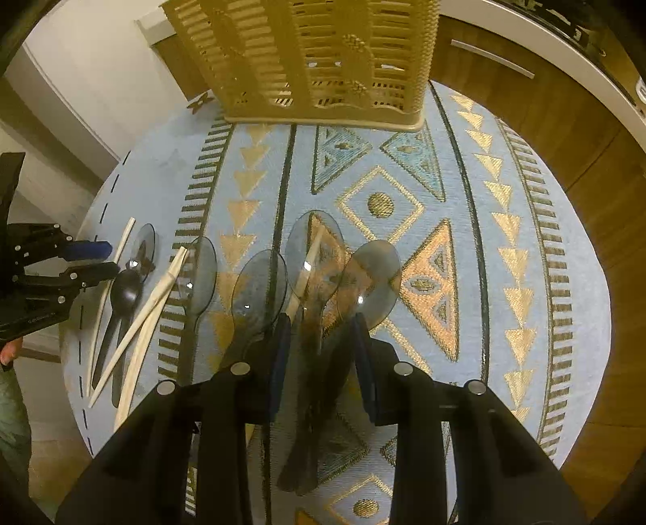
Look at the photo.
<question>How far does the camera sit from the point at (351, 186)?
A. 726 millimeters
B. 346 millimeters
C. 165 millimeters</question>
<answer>C.</answer>
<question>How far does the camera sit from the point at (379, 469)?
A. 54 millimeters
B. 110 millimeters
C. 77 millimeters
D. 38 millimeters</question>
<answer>B.</answer>
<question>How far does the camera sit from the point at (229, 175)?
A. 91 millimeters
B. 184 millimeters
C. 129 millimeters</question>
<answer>B.</answer>
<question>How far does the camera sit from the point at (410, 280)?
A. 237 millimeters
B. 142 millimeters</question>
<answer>B.</answer>
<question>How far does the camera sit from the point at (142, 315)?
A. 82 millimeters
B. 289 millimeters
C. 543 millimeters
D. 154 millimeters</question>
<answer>D.</answer>
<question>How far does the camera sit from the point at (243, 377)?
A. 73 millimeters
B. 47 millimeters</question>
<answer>A.</answer>
